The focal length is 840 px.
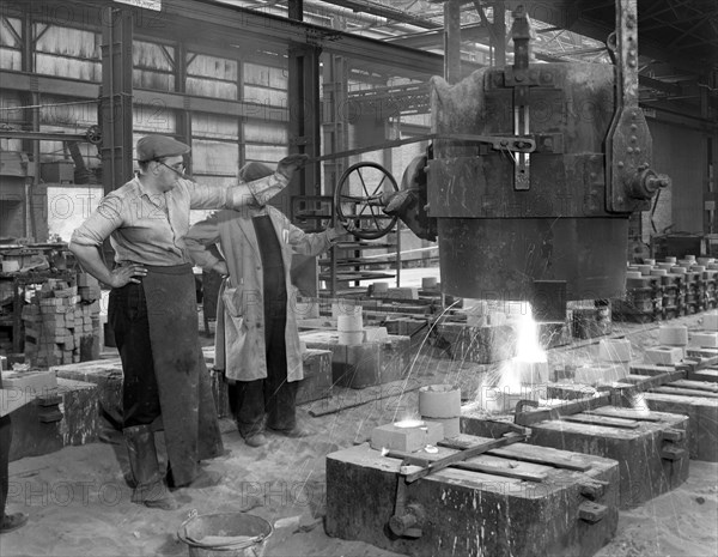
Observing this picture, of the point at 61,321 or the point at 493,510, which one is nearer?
the point at 493,510

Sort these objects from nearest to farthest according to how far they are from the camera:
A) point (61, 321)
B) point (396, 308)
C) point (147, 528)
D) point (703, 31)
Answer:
point (147, 528), point (61, 321), point (396, 308), point (703, 31)

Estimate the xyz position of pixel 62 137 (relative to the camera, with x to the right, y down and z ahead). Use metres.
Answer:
(-2.88, -1.37, 8.20)

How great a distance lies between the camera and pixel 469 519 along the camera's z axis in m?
2.90

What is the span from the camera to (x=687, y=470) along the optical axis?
3854 millimetres

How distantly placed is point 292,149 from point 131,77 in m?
2.24

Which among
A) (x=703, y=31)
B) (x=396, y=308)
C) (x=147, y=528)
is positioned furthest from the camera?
(x=703, y=31)

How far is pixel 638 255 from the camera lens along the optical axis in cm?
1282

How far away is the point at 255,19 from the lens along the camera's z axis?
8.83 metres

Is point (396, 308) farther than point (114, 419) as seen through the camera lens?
Yes

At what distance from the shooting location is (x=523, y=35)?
3.08 meters

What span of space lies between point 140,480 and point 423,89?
1585 centimetres

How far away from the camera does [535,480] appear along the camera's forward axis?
118 inches

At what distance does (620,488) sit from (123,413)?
85.1 inches

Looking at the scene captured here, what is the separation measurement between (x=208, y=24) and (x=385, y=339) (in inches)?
155

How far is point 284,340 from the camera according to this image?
4.70m

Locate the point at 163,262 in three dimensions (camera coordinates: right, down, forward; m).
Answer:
(-0.85, -0.07, 3.69)

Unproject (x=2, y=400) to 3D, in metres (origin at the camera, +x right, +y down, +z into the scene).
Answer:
(-1.25, 0.43, 2.96)

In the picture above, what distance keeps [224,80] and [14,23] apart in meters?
5.30

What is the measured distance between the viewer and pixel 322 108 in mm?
16859

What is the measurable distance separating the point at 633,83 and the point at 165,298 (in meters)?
2.09

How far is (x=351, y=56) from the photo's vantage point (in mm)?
10195

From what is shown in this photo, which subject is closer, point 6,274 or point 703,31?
point 6,274
